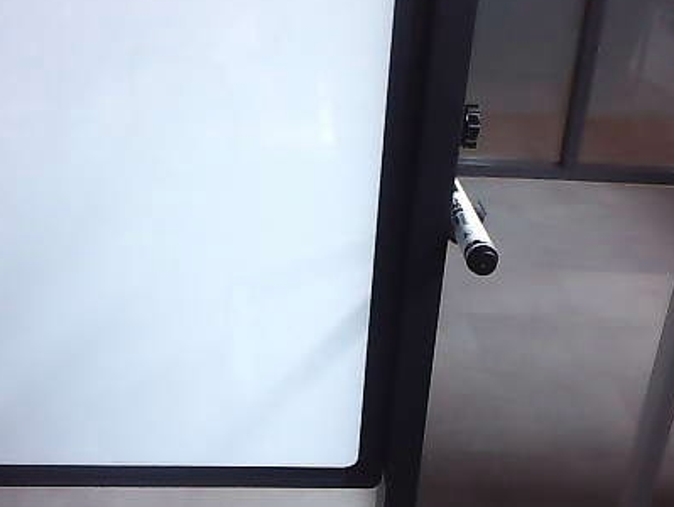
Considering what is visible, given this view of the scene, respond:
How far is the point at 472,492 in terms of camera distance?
1.470 m

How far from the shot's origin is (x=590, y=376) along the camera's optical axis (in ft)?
6.105

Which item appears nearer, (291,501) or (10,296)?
(10,296)

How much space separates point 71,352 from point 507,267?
6.948ft

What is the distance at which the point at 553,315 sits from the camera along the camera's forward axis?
7.057 feet

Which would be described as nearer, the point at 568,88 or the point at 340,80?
the point at 340,80

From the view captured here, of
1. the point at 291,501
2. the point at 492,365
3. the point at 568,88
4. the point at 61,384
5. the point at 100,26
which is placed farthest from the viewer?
the point at 568,88

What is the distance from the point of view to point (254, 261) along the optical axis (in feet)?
1.384

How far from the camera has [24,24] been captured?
14.48 inches

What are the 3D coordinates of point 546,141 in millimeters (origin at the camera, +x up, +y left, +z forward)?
(459, -860, 3172)

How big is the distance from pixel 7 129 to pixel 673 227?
2.838 metres

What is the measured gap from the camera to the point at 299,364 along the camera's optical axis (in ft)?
1.476

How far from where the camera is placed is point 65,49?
0.373m

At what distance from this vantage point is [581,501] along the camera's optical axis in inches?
57.23

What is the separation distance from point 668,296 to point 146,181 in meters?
2.198

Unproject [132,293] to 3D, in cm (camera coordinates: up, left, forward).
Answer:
(-2.2, 11.3, 42.6)

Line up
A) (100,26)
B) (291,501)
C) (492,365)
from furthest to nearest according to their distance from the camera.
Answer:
(492,365)
(291,501)
(100,26)

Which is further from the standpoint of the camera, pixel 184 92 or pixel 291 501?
pixel 291 501

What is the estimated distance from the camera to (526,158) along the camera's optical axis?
318.8 centimetres

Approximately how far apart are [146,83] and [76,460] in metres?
0.235

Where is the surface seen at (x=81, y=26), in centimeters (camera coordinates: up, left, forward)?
(10.6, 11.9, 37.0)

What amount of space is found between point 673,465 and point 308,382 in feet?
4.492

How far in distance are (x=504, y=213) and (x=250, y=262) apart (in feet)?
8.475
